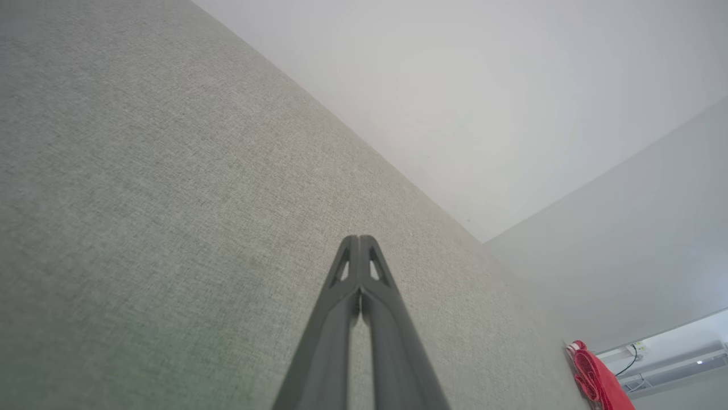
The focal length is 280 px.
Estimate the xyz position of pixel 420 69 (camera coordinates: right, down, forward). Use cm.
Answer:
(11.2, -24.6, 55.1)

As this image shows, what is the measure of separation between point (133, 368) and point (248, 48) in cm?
38.4

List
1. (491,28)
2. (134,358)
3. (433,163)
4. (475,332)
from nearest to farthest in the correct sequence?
(134,358)
(475,332)
(491,28)
(433,163)

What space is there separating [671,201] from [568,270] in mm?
308

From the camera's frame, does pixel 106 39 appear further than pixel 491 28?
No

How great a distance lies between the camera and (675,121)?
1.826 feet

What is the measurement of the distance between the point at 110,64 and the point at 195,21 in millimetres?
165

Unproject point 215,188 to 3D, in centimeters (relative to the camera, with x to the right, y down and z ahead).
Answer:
(-10.3, -0.4, 19.1)

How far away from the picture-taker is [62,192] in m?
0.132

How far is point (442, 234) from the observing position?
0.391 m

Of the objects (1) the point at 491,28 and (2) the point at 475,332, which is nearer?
(2) the point at 475,332

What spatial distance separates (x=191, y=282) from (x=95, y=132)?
109mm

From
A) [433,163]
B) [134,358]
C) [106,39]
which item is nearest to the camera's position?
[134,358]

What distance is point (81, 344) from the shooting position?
10.9 cm

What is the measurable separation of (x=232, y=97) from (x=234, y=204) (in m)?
0.130

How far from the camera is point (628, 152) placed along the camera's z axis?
608 mm

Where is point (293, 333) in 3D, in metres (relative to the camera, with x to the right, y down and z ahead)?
(-0.043, 0.086, 0.168)

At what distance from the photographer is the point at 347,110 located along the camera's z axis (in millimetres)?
604

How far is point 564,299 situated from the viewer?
0.901 m

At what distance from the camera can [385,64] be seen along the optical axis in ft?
1.800

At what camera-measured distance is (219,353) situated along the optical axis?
0.457 ft

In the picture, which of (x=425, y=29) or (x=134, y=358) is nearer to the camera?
(x=134, y=358)

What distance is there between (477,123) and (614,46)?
27.1 centimetres
